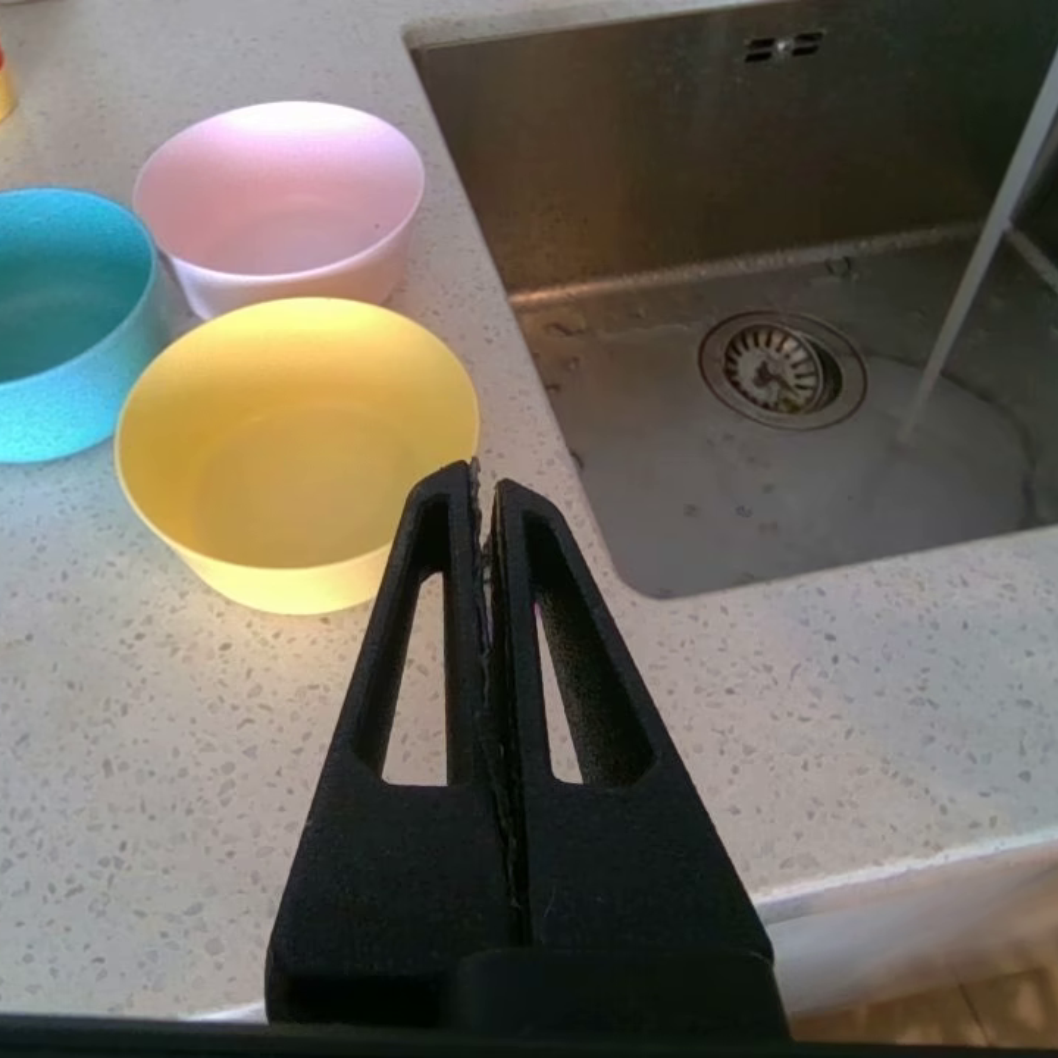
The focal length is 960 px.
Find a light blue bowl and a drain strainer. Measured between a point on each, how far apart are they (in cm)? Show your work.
Light blue bowl: at (8, 321), depth ≈ 40.8 cm
Drain strainer: at (779, 362), depth ≈ 66.7 cm
Offset in the image plane ≈ 43.9 cm
Depth offset = 66.7 − 40.8 = 25.9 cm
Straight-line distance = √(offset in the image plane² + depth offset²) = √(43.9² + 25.9²) = 51.0 cm
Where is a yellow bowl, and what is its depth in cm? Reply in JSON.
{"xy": [296, 413], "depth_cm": 36.6}
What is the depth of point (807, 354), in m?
0.67
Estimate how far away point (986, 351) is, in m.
0.67
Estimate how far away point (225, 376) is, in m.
0.35
